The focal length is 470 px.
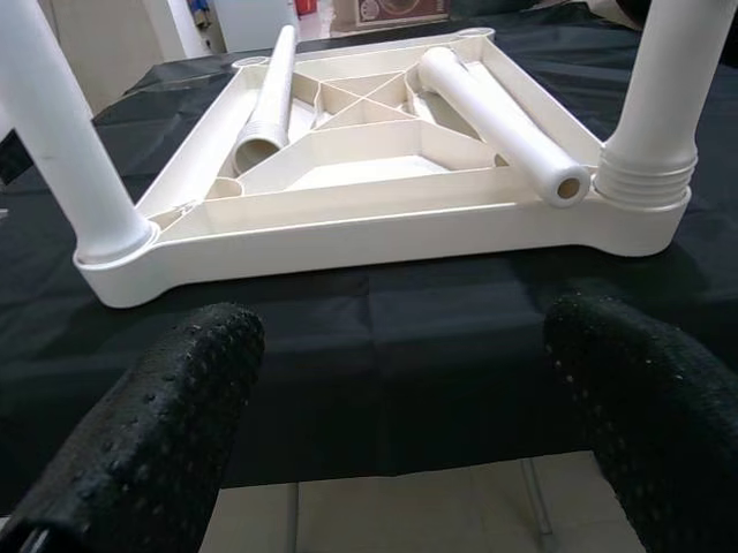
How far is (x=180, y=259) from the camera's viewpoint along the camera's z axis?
0.31m

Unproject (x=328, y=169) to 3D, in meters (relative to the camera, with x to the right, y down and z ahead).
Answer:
(-0.038, -0.098, 0.429)

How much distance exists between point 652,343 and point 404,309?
8.23 inches

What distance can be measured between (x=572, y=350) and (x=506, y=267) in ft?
0.69

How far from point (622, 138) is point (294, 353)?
0.22 metres

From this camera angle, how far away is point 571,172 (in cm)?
24.1

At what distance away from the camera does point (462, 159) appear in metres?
0.38

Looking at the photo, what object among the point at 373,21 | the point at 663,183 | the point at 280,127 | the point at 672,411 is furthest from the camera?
the point at 373,21

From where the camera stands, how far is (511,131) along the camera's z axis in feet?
0.98

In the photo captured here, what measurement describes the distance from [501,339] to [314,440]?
5.25 inches

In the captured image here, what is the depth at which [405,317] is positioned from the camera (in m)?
0.28

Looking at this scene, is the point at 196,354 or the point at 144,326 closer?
the point at 196,354

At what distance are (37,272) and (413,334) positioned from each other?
0.30 metres

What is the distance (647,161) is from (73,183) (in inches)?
12.76

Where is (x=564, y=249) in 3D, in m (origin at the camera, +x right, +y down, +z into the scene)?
(0.126, -0.018, 0.302)

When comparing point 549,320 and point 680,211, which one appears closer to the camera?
point 549,320

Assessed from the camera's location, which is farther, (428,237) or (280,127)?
(280,127)

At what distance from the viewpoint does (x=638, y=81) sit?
244 mm

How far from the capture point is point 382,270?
310mm

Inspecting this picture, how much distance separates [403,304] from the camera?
0.28 m

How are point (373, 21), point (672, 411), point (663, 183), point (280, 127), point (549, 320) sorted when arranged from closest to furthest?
point (672, 411) < point (549, 320) < point (663, 183) < point (280, 127) < point (373, 21)

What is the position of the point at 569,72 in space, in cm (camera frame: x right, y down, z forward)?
(25.0, -25.8, 58.3)

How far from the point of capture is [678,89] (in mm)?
232
